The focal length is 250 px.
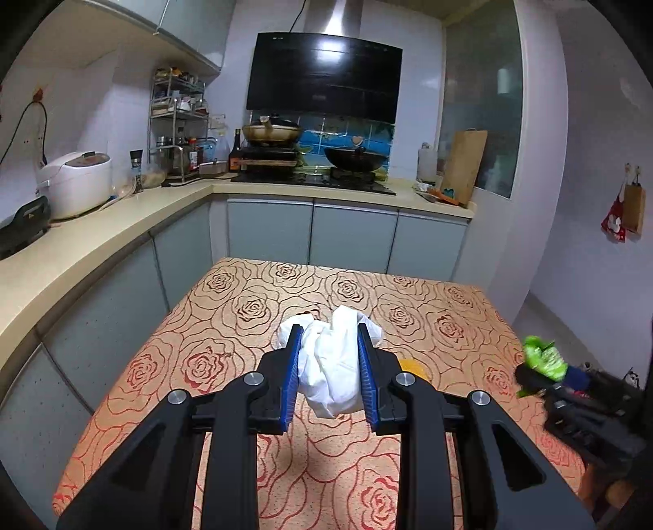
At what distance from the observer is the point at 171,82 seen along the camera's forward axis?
2.470 ft

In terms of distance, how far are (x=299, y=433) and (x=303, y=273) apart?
1.183ft

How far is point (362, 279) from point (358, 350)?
1.491ft

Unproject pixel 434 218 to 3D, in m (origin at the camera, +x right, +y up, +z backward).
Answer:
(0.492, 0.239, -1.050)

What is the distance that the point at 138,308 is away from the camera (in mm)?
498

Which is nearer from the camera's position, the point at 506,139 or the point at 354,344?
the point at 354,344

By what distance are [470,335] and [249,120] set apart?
1.514m

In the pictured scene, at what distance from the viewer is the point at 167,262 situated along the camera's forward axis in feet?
2.126

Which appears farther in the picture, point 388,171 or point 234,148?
point 388,171

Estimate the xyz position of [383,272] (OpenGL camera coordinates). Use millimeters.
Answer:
(265, -7, -1157)

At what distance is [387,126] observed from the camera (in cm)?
133.8

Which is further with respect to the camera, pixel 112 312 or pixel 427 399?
pixel 112 312

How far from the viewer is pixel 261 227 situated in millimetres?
1029

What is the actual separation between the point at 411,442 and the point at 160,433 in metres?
0.067

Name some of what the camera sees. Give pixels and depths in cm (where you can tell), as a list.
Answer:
- crumpled white tissue (333,367): 9.6 cm
- kitchen counter (123,220): 46.6 cm
- rose-patterned table (229,326): 37.0 cm
- rice cooker (76,184)

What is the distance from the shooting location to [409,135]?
1.364m

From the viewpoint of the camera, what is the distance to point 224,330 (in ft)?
1.179

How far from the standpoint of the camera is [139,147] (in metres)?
0.811
